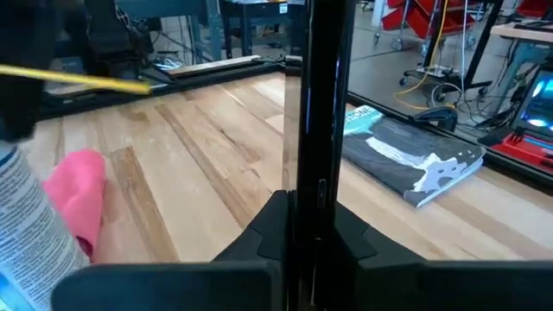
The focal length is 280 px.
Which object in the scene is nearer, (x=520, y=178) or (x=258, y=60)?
(x=520, y=178)

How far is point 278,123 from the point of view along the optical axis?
51.4 cm

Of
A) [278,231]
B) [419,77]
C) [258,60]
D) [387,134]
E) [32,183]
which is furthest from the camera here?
[419,77]

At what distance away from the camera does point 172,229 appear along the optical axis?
305mm

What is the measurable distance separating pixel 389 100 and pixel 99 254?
10.008ft

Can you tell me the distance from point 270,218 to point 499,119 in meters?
3.081

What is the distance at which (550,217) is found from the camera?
311 millimetres

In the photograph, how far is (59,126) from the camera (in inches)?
19.90

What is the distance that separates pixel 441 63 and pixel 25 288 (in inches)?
167.99

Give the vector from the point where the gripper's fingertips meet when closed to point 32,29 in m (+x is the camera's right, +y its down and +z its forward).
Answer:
(-0.137, -0.084, 0.037)

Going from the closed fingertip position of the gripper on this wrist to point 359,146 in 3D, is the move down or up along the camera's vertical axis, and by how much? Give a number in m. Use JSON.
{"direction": "up", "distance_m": 0.032}

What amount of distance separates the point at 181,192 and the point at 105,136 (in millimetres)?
221

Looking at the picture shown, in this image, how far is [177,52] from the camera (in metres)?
3.406

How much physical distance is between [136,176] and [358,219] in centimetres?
36.9

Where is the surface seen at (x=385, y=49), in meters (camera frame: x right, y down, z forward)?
(1.799, -1.707, 4.513)

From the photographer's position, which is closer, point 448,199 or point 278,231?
point 278,231

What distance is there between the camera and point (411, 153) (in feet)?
1.351

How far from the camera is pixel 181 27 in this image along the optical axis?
10.873ft

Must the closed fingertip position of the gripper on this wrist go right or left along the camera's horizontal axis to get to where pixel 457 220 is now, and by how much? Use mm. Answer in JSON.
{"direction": "right", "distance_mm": 193}

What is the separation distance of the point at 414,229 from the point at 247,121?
330mm

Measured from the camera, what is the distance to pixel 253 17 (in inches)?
87.09

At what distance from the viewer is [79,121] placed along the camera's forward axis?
52.2 centimetres

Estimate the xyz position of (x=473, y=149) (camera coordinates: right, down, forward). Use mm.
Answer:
(282, -8, 394)

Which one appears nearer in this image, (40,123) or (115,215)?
(115,215)

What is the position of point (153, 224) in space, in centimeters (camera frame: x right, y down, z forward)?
(-13.5, 7.7, 31.2)

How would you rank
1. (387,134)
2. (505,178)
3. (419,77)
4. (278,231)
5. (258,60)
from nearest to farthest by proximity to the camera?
(278,231), (505,178), (387,134), (258,60), (419,77)

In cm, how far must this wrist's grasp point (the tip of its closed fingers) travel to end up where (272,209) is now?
2.6
